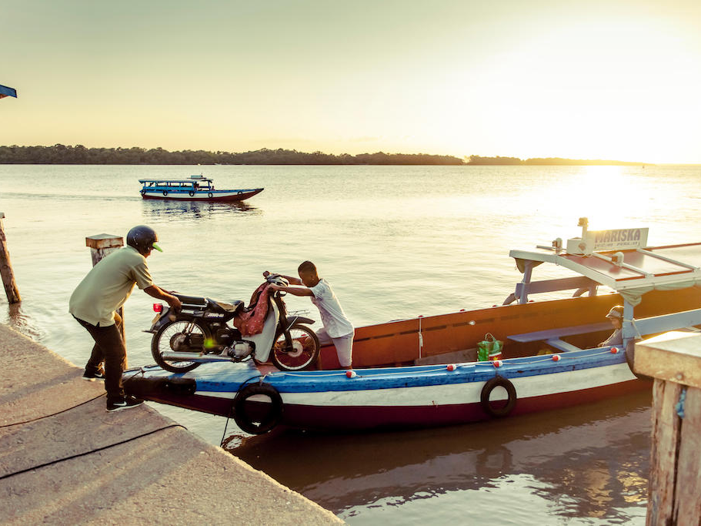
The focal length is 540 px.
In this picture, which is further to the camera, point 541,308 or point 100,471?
point 541,308

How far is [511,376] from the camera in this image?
753 cm

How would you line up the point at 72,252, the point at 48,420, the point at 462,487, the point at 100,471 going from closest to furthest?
the point at 100,471, the point at 48,420, the point at 462,487, the point at 72,252

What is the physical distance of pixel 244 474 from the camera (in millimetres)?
4529

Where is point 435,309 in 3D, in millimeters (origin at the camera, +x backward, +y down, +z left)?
(-16298, 1424, -2567)

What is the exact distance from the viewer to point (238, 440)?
7.58 metres

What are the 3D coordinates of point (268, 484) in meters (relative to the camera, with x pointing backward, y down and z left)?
(-4.41, 1.82, 0.68)

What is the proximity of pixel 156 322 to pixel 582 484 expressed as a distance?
230 inches

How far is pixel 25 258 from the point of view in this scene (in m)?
23.8

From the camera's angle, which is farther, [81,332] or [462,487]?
[81,332]

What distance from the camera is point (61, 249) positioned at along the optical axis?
85.4ft

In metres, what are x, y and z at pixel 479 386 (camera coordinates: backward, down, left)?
(-7.37, 1.70, -1.76)

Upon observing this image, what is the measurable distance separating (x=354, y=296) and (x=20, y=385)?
489 inches

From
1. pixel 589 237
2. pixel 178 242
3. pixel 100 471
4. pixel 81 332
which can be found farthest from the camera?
pixel 178 242

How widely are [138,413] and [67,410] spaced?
0.76 meters

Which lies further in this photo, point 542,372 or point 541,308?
point 541,308

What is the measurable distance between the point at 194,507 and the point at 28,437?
7.03 feet

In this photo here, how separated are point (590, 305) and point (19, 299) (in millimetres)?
14559

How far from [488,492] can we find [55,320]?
39.2ft

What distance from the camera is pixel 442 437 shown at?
753 cm

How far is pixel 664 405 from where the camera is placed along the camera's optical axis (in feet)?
9.73

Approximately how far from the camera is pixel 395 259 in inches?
977

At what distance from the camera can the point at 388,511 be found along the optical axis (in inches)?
239
